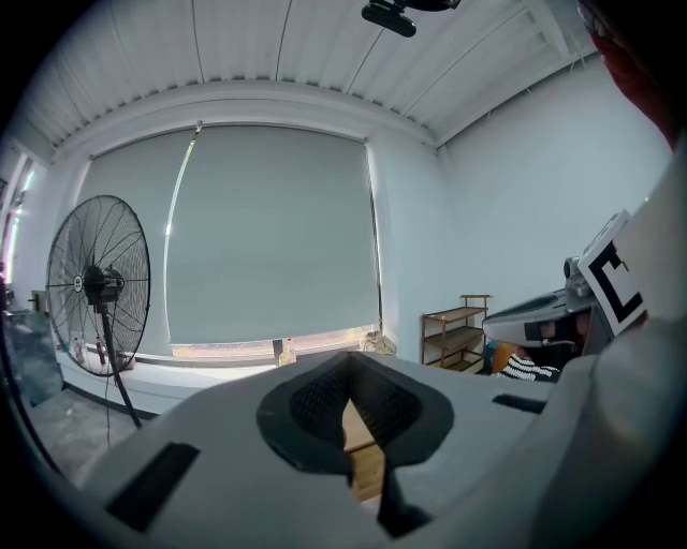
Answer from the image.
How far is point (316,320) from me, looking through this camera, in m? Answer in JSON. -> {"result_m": 1.226}
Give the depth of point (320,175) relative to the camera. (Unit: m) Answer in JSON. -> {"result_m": 1.321}
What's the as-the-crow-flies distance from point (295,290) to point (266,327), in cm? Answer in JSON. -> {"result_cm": 35.3}
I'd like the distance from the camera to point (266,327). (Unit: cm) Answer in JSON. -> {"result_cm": 109.0}
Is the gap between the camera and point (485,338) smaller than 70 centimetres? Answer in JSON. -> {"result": false}
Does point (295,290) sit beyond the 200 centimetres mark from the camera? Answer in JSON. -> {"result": false}
